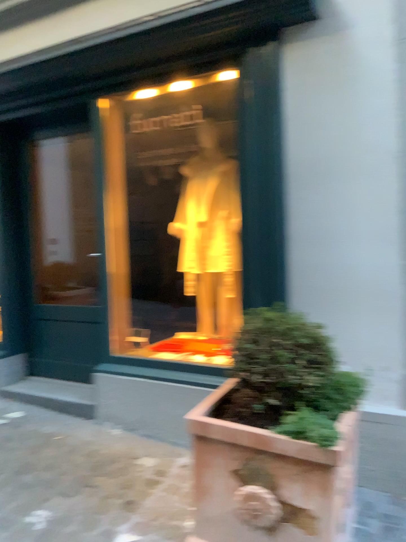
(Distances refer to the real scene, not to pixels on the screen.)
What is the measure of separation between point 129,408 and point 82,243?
42.9 inches

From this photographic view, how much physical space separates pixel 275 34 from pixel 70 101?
4.54 feet

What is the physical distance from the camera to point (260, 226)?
2.38 metres

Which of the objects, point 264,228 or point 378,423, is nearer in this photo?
point 378,423

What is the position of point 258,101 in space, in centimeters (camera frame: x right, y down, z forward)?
(29, -84, 232)

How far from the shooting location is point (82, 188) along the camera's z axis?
2.89 metres

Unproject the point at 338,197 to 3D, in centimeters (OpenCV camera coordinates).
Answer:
(68, -34, 224)

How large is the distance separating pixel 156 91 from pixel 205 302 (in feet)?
4.65

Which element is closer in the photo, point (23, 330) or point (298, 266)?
point (298, 266)

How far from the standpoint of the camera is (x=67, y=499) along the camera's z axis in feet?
6.76

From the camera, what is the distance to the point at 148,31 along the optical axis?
2.42 metres

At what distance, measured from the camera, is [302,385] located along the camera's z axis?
5.69 feet

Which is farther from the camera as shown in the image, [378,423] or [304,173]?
[304,173]

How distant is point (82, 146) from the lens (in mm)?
2930

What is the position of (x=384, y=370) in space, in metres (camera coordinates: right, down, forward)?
(0.89, 0.51, 2.20)

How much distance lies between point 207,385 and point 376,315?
3.28 ft

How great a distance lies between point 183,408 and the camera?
2695 mm

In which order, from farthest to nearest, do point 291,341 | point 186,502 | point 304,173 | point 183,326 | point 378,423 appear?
point 183,326
point 304,173
point 378,423
point 186,502
point 291,341

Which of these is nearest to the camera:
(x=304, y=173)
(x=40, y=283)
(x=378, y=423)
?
(x=378, y=423)

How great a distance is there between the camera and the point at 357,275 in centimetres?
224

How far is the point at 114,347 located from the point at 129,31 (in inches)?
75.1

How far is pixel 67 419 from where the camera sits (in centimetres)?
292

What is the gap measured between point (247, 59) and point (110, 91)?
3.19 ft
